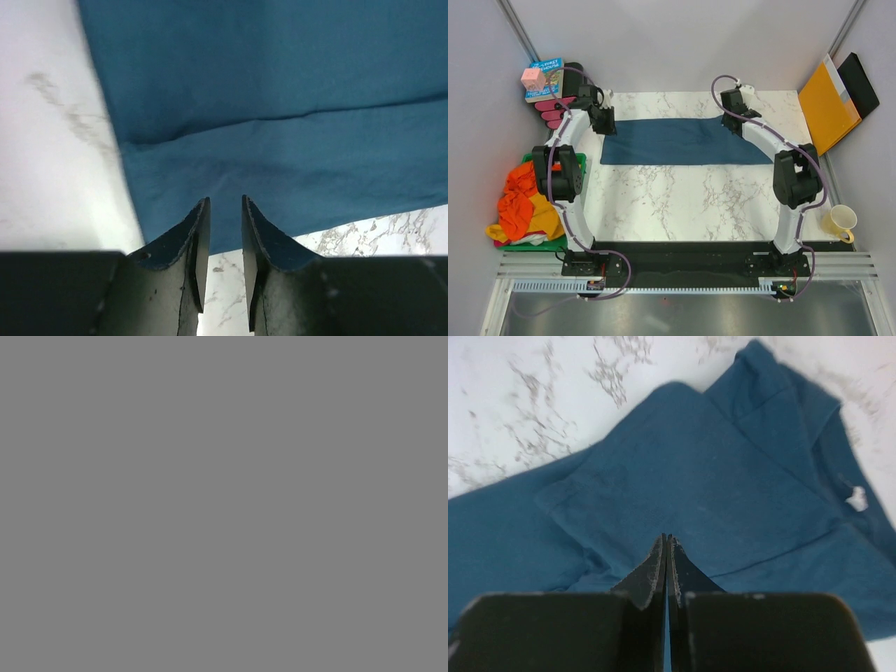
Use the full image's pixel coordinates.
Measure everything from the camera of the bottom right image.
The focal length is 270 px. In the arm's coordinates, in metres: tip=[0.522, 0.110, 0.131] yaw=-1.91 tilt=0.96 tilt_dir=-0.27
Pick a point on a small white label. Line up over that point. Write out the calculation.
Small white label: at (857, 499)
Where the gripper would land: (679, 538)
Error right in the picture ≈ 0.153 m
Error up in the picture ≈ 0.032 m
Picture right, in the arm's axes = (cos(yaw), sin(yaw)) = (cos(-1.91), sin(-1.91)) = (-0.333, -0.943)
Picture up, in the arm's axes = (-sin(yaw), cos(yaw)) = (0.943, -0.333)
Move = error right × picture right + error up × picture up = 0.153 × (-0.333, -0.943) + 0.032 × (0.943, -0.333) = (-0.021, -0.155) m
Target = tip + move = (0.522, 0.110) + (-0.021, -0.155) = (0.501, -0.045) m
Distance to move = √((-0.021)² + (-0.155)²) = 0.156 m
Lined up before the move (within 0.02 m)? 0.156 ≥ 0.02, so no
